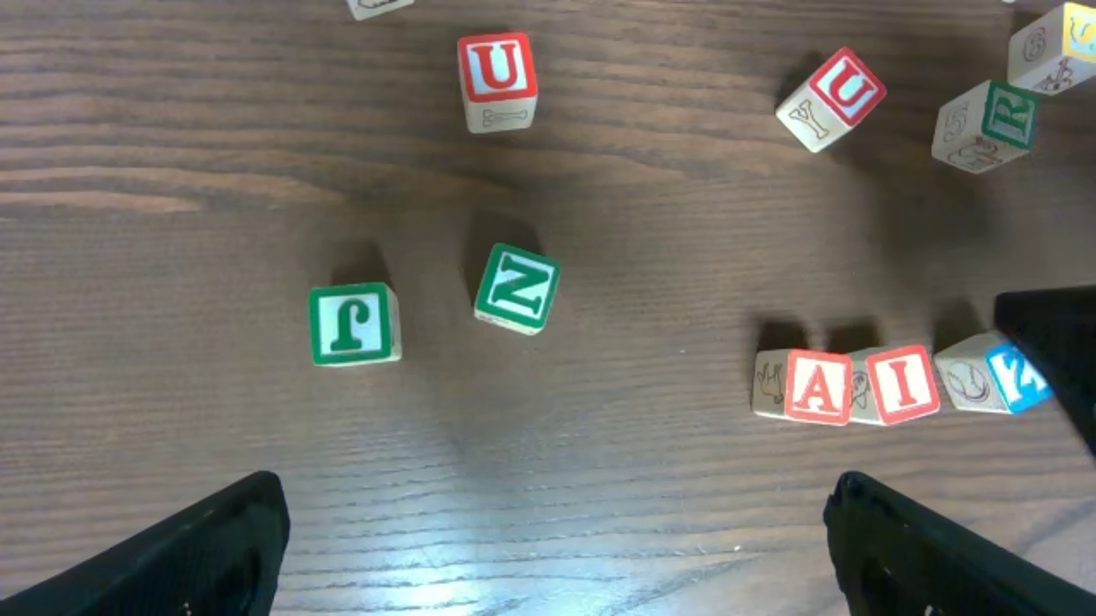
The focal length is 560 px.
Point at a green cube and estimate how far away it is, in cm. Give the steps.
Pixel: (516, 298)
Endpoints: (506, 328), (529, 253)
Apparent size = √((529 - 506)² + (328 - 253)²) = 78 px
Physical size ≈ 3.2 cm
Depth = focal length · physical size / apparent size = 560 · 3.2 / 78 = 23.0 cm
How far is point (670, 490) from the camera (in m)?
0.253
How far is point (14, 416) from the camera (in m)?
0.221
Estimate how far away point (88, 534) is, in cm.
22.0
